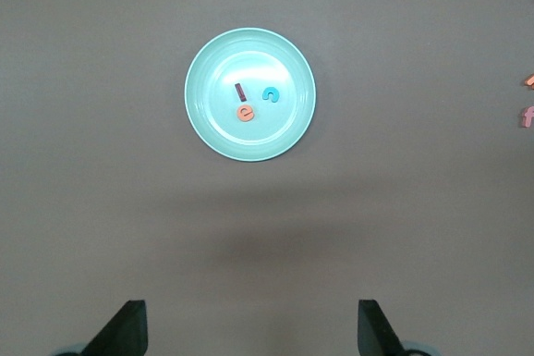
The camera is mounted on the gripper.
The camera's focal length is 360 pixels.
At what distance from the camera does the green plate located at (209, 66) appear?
54.6 cm
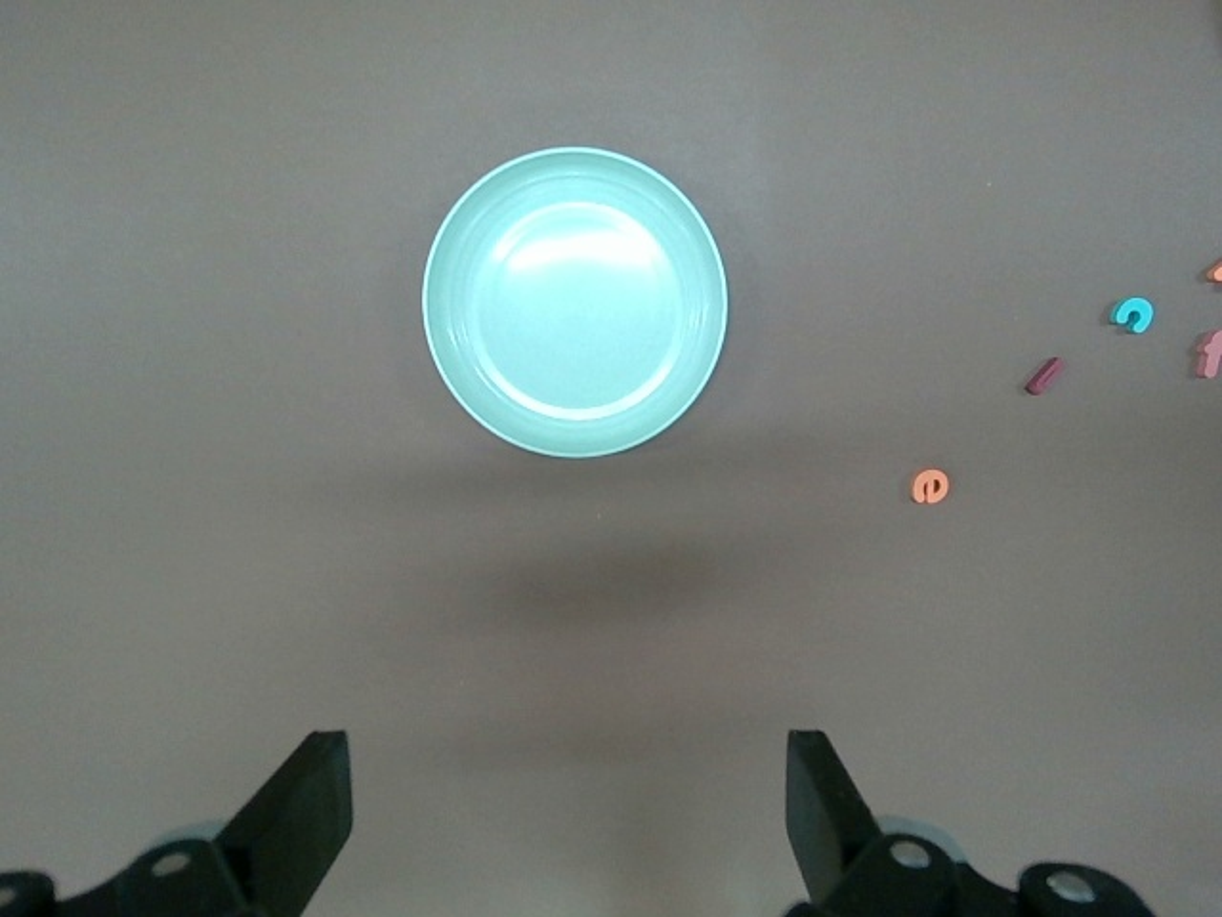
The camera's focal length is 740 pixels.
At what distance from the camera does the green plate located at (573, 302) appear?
49.8 cm
